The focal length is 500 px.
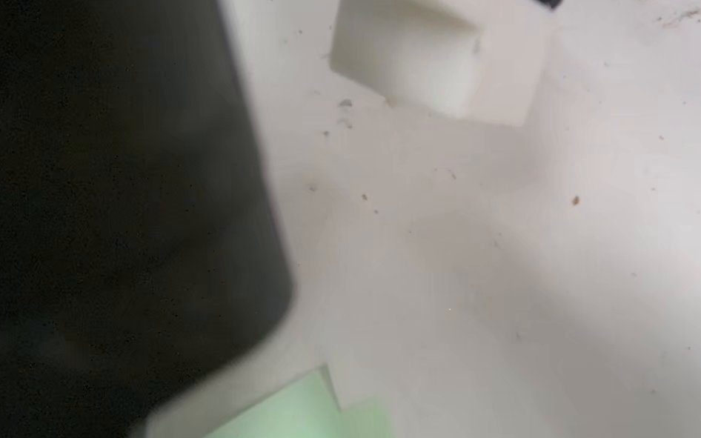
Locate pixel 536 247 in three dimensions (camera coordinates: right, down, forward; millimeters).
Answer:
(51, 7, 130)

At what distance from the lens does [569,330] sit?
4.58 inches

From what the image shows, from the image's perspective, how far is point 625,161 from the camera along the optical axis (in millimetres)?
147

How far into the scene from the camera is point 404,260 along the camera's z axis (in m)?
0.13

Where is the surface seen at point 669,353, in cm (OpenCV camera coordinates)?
(8.0, 3.1, 11.3)

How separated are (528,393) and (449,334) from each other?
0.02 meters

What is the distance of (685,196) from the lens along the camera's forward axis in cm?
14.0

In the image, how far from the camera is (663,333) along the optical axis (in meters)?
0.12

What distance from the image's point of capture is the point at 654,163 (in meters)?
0.15

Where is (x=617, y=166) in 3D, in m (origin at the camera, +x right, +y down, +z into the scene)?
(0.083, -0.015, 0.146)

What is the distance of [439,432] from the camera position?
0.343ft

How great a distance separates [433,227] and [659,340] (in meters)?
0.06

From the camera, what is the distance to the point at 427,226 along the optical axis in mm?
133

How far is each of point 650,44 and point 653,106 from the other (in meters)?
0.03

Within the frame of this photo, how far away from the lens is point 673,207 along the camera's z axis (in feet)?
0.45
